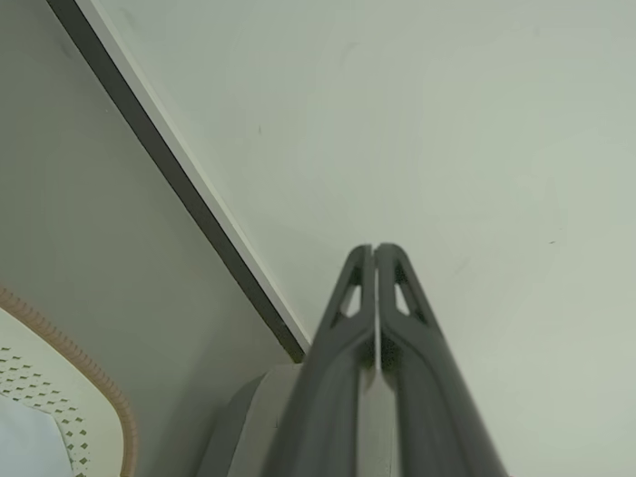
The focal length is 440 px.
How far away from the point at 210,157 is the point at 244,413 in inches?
16.16

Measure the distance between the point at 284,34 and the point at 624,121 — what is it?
0.49 metres

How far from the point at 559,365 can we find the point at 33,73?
1.04 meters

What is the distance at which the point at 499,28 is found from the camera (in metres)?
0.53

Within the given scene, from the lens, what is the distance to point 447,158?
0.65 metres

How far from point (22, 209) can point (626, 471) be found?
57.99 inches

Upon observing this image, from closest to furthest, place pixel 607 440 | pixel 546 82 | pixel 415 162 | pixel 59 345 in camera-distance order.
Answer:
pixel 59 345
pixel 546 82
pixel 415 162
pixel 607 440

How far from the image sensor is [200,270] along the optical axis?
0.82m

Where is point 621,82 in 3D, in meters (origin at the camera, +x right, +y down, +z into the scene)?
(0.404, -0.208, 0.539)

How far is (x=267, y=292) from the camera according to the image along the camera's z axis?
0.89 metres

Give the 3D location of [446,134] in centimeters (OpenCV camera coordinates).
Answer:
(18.9, -15.3, 63.1)

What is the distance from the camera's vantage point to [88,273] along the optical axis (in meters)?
0.61

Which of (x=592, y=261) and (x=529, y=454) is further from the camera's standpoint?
(x=529, y=454)

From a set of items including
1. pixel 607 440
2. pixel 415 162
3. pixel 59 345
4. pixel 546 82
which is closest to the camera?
pixel 59 345

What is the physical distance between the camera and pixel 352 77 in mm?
605

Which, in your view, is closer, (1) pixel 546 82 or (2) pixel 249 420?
(1) pixel 546 82

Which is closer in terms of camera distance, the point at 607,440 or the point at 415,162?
the point at 415,162

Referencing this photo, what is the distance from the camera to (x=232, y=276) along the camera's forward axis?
2.932 ft

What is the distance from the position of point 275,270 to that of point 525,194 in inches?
18.63

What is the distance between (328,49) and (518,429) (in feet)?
3.29

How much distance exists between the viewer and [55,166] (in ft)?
1.94

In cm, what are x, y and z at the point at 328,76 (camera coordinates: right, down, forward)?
(1.6, -22.6, 61.1)

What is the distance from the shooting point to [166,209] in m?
0.76
